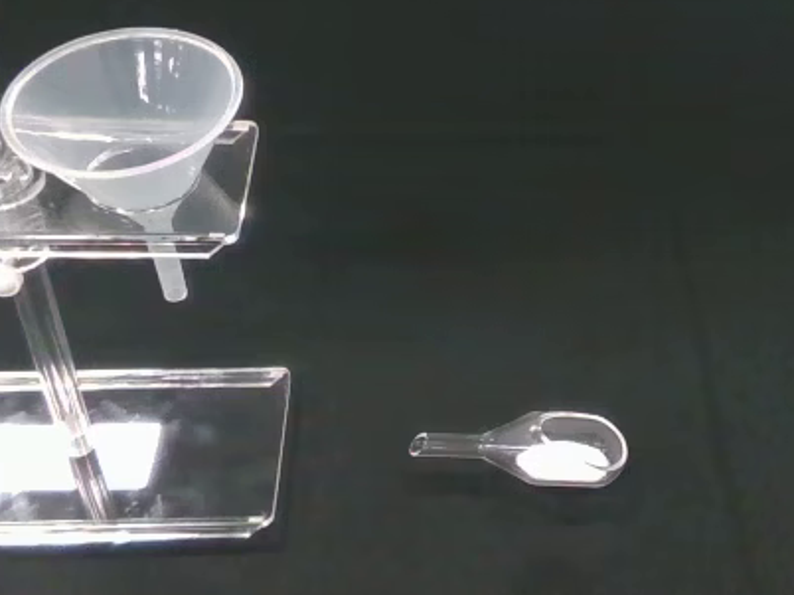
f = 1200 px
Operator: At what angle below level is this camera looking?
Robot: 46°.
